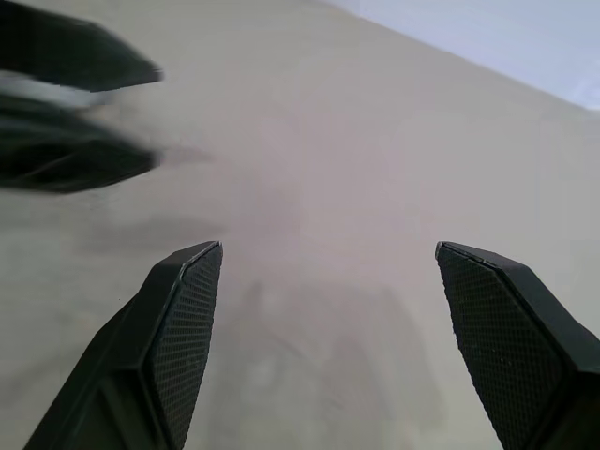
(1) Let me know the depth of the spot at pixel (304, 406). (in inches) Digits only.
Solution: 6
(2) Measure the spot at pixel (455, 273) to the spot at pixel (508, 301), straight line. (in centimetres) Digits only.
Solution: 2
